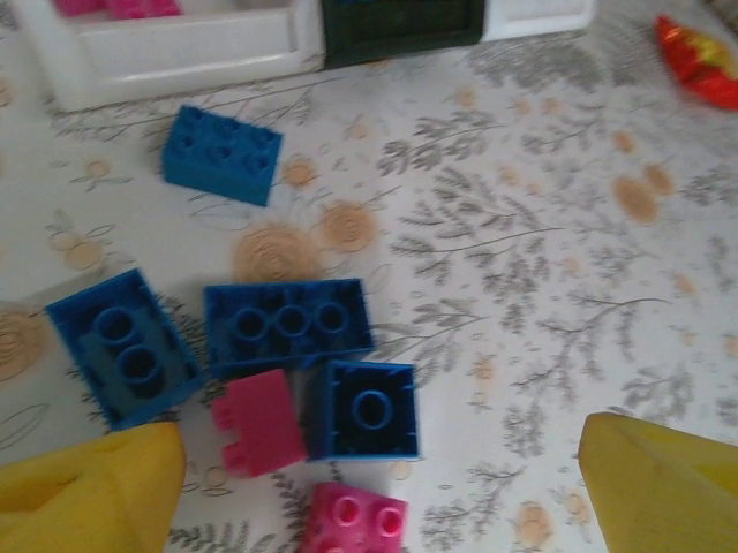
Is the blue lego @ <140, 369> on the right-hand or left-hand side of the pink lego @ <257, 408> in this picture?
=> Left
Would the fingertips stop short of being level with the blue lego @ <140, 369> if the gripper moved 120 mm the way it points? Write 1 for yes and 0 for no.
=> 0
